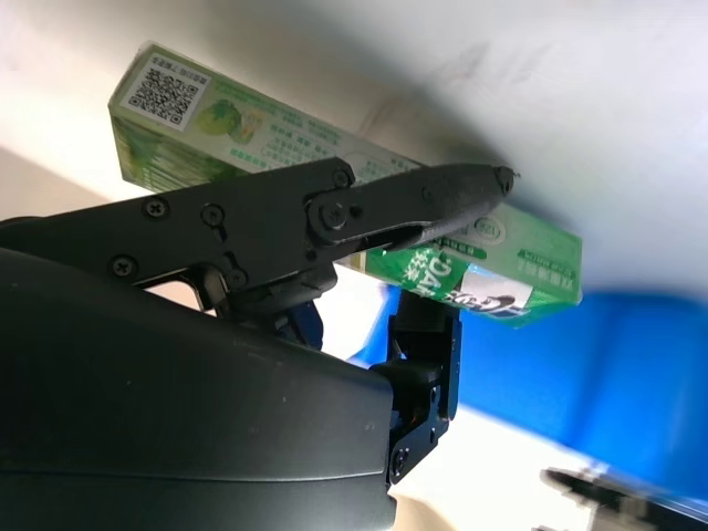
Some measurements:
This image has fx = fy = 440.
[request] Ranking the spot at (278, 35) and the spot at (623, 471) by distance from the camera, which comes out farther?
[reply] The spot at (623, 471)
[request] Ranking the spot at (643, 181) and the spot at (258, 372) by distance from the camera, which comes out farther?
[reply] The spot at (643, 181)
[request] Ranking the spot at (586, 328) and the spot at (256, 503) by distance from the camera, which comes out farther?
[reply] The spot at (586, 328)
